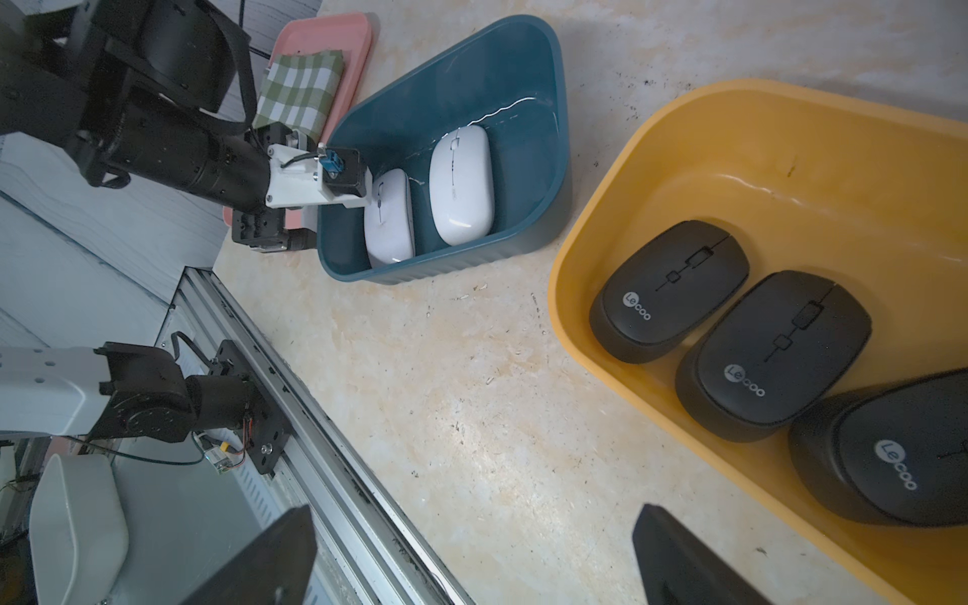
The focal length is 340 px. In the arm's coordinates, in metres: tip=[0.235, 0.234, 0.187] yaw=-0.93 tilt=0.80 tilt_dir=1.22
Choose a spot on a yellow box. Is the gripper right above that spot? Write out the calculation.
Yellow box: pixel (681, 121)
Spot straight below the gripper: (596, 433)
Error right in the picture ≈ 0.065 m
Error up in the picture ≈ 0.170 m
Picture right, in the arm's axes = (cos(yaw), sin(yaw)) = (cos(-0.93), sin(-0.93)) = (0.598, -0.802)
Picture up, in the arm's axes = (-sin(yaw), cos(yaw)) = (0.802, 0.598)
Move = error right · picture right + error up · picture up = 0.065 · (0.598, -0.802) + 0.170 · (0.802, 0.598) = (0.175, 0.050) m
New position = tip + move = (0.235, 0.234) + (0.175, 0.050) = (0.410, 0.284) m
Length of the move = √(0.175² + 0.050²) = 0.182 m
Lined up (within 0.02 m)? 0.182 ≥ 0.02, so no
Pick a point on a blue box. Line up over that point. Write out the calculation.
Blue box: pixel (529, 68)
Spot straight below the gripper: (596, 433)
Error right in the picture ≈ -0.033 m
Error up in the picture ≈ 0.267 m
Picture right, in the arm's axes = (cos(yaw), sin(yaw)) = (cos(-0.93), sin(-0.93)) = (0.598, -0.802)
Picture up, in the arm's axes = (-sin(yaw), cos(yaw)) = (0.802, 0.598)
Move = error right · picture right + error up · picture up = -0.033 · (0.598, -0.802) + 0.267 · (0.802, 0.598) = (0.194, 0.186) m
New position = tip + move = (0.235, 0.234) + (0.194, 0.186) = (0.429, 0.420) m
Length of the move = √(0.194² + 0.186²) = 0.269 m
Lined up before the move (within 0.02 m)? 0.269 ≥ 0.02, so no
